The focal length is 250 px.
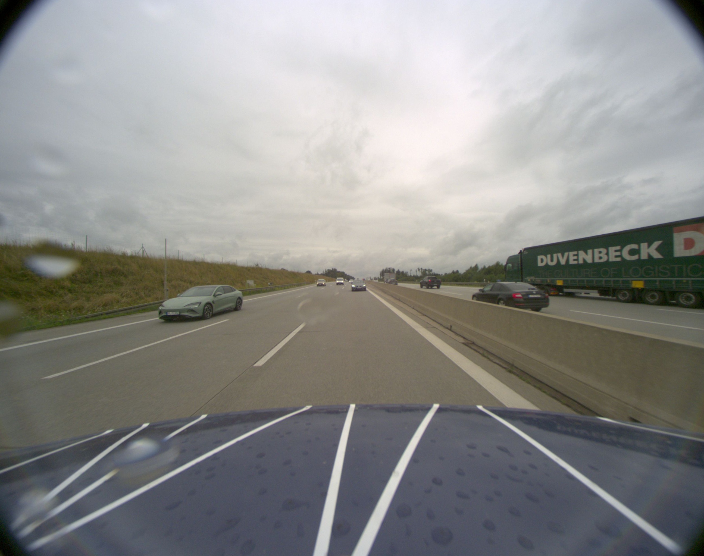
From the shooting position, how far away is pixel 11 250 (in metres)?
14.8

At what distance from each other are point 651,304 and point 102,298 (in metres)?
32.5

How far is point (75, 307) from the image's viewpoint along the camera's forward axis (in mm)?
13954

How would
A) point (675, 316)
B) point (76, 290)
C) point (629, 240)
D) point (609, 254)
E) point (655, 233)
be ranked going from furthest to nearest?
point (76, 290)
point (609, 254)
point (629, 240)
point (655, 233)
point (675, 316)

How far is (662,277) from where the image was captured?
472 inches

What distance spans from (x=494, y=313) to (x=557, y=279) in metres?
10.2

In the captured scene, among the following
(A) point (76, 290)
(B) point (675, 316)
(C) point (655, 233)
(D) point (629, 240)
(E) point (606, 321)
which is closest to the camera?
(E) point (606, 321)

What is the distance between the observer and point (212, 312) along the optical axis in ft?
35.9

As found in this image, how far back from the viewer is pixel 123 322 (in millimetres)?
11611

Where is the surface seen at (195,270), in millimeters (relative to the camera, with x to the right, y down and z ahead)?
(-18392, -884, 29165)

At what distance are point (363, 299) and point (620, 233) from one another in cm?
1552

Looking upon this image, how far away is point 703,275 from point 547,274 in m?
8.62

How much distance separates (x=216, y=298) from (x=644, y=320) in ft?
57.4

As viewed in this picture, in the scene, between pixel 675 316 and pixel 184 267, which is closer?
pixel 675 316

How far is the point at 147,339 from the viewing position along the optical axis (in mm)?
7651

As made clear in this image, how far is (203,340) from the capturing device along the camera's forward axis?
288 inches

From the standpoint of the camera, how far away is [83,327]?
34.8ft

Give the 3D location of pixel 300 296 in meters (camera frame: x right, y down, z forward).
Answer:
(-5.23, 1.84, 24.88)

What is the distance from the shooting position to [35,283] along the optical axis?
14098 millimetres

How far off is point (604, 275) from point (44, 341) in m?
26.3

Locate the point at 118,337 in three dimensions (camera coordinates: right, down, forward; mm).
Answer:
(-7792, 1985, 8277)

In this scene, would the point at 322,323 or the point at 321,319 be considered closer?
the point at 322,323

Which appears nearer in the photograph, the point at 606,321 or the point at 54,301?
the point at 606,321
